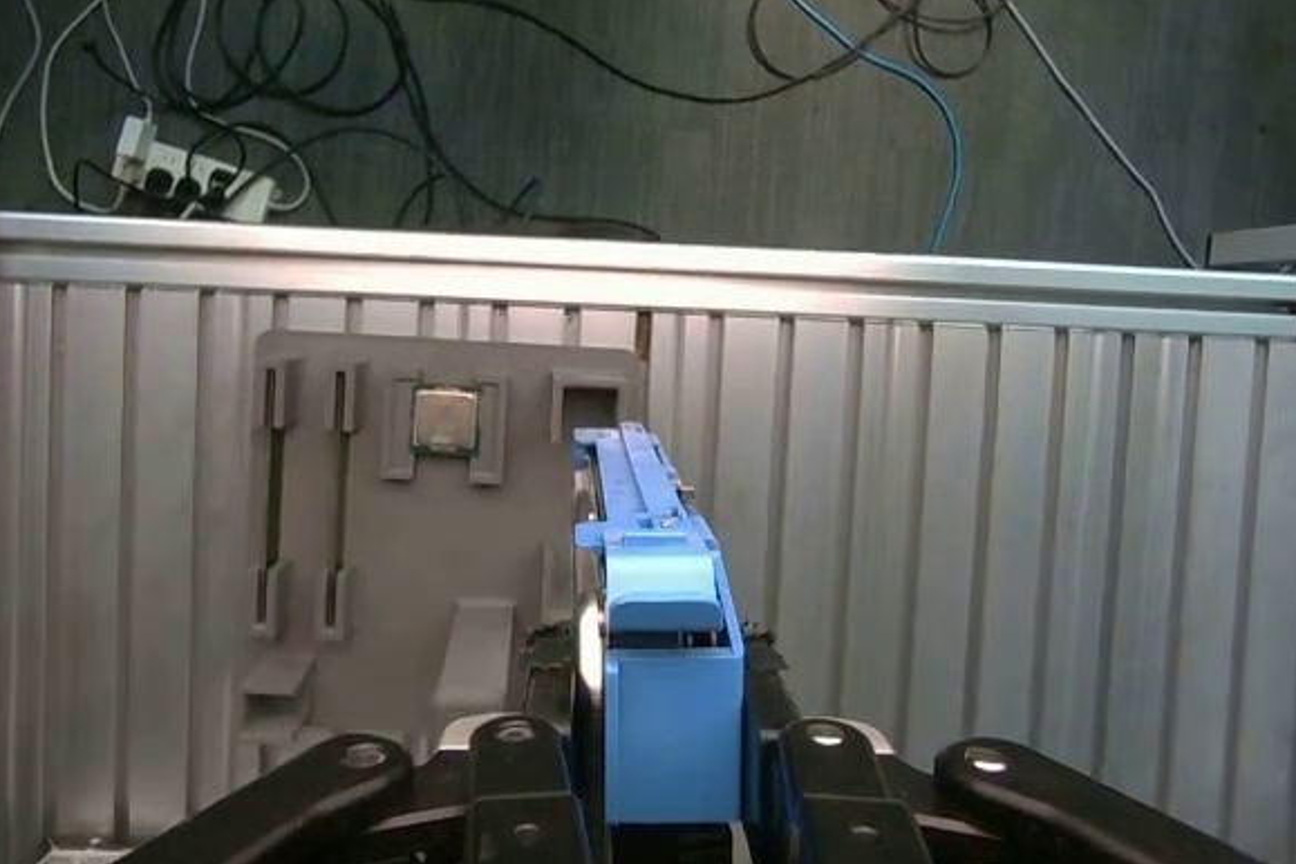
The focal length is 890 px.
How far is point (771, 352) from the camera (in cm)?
49.5
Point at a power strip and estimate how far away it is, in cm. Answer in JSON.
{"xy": [182, 189], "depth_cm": 125.6}
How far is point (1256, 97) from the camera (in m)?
1.360
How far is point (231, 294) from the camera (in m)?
0.482
